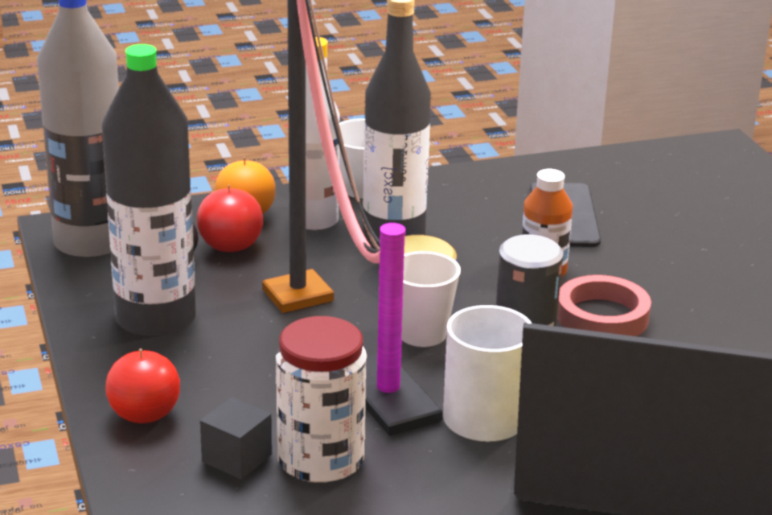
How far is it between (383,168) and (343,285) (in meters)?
0.144

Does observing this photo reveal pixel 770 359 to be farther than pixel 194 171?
No

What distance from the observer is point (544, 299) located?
1642 millimetres

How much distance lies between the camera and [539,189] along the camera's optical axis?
5.900ft

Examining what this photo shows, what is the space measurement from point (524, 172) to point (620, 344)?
2.528ft

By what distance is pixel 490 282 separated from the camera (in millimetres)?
1824

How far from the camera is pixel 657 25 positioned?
10.143ft

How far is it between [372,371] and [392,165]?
0.301 meters

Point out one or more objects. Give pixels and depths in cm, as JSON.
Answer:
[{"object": "laptop", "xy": [642, 425], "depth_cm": 138.1}]

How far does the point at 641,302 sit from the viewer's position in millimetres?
1746

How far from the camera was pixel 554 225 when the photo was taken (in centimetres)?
179.9

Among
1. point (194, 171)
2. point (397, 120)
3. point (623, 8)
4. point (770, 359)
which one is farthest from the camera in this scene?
point (194, 171)

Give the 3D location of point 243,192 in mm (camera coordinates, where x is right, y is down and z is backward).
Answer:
(-167, -76, -1857)

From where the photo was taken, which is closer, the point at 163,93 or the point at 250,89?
the point at 163,93

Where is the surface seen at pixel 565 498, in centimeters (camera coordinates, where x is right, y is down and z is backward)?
(16.5, 22.1, -146.0)

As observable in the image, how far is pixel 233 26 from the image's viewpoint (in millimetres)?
4611

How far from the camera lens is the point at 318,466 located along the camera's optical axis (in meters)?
1.475

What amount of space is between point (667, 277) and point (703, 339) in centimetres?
13.6
